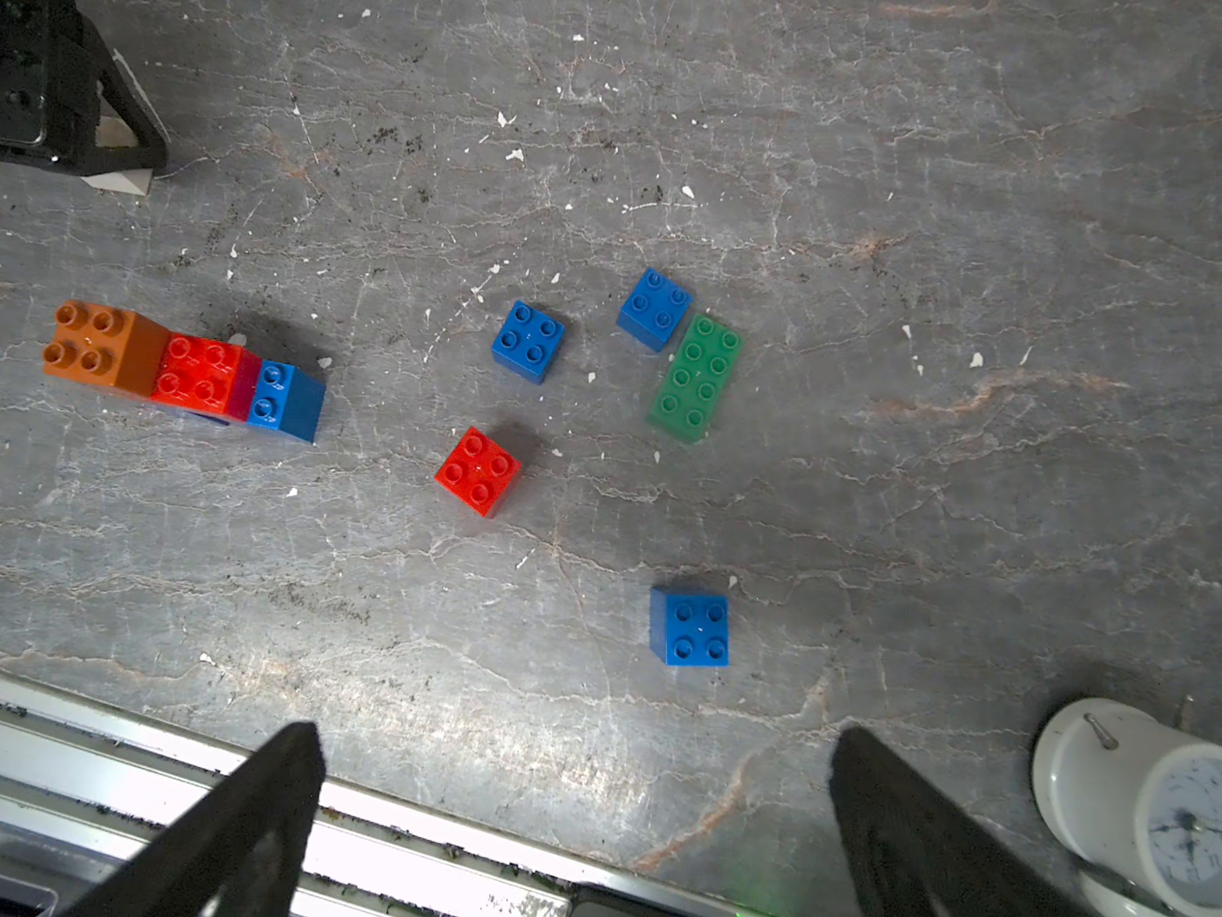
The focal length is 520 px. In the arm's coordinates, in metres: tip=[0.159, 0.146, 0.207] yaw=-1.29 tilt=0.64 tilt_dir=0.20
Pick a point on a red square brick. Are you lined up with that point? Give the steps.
Red square brick: at (479, 472)
Going straight down, the gripper lands at: (564, 617)
Error right in the image ≈ -0.045 m
Error up in the image ≈ 0.070 m
Image right, in the arm's axes = (cos(yaw), sin(yaw)) = (cos(-1.29), sin(-1.29)) = (0.277, -0.961)
Image up, in the arm's axes = (-sin(yaw), cos(yaw)) = (0.961, 0.277)
Move = error right × image right + error up × image up = -0.045 × (0.277, -0.961) + 0.070 × (0.961, 0.277) = (0.055, 0.063) m
Target = tip + move = (0.159, 0.146) + (0.055, 0.063) = (0.214, 0.209) m
Distance to move = √(0.055² + 0.063²) = 0.084 m
Lined up (within 0.02 m)? 0.084 ≥ 0.02, so no
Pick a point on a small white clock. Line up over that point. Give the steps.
Small white clock: at (1158, 810)
Going straight down, the gripper lands at: (564, 617)
Error right in the image ≈ 0.285 m
Error up in the image ≈ -0.076 m
Image right, in the arm's axes = (cos(yaw), sin(yaw)) = (cos(-1.29), sin(-1.29)) = (0.277, -0.961)
Image up, in the arm's axes = (-sin(yaw), cos(yaw)) = (0.961, 0.277)
Move = error right × image right + error up × image up = 0.285 × (0.277, -0.961) + (-0.076) × (0.961, 0.277) = (0.006, -0.295) m
Target = tip + move = (0.159, 0.146) + (0.006, -0.295) = (0.165, -0.149) m
Distance to move = √(0.006² + (-0.295)²) = 0.295 m
Lined up before the move (within 0.02 m)? 0.295 ≥ 0.02, so no
